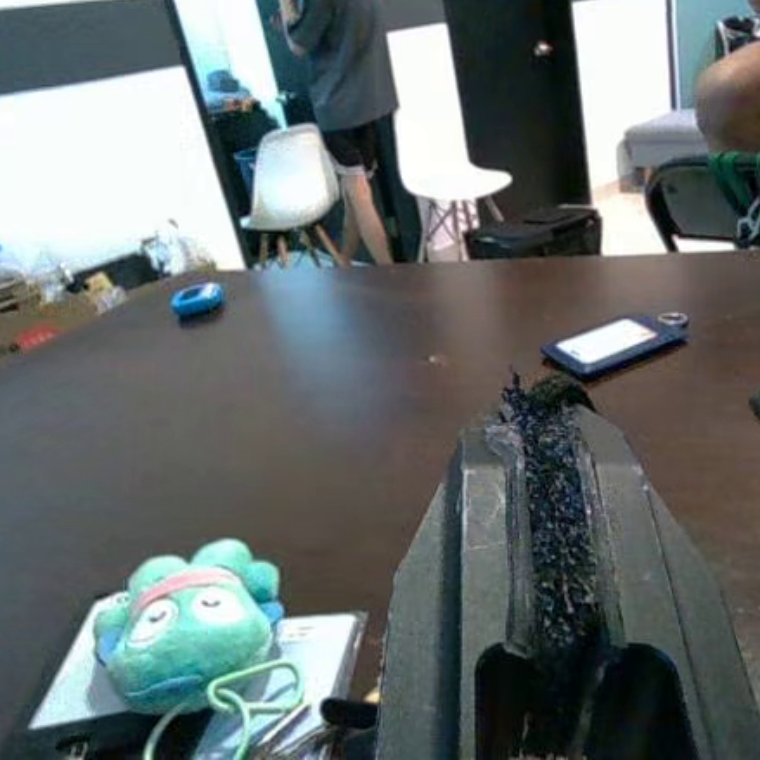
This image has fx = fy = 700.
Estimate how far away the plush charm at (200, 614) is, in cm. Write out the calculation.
Real span: about 8.0 cm
Edge pixels: (113, 682), (266, 563)
Span in pixels = sqrt((266 - 113)^2 + (682 - 563)^2) = 194 px
Depth = focal length * real span / span in pixels = 700 * 8.0 / 194 = 28.9 cm
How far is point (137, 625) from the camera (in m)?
0.278
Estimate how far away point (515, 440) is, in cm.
9.4
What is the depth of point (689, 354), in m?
0.505
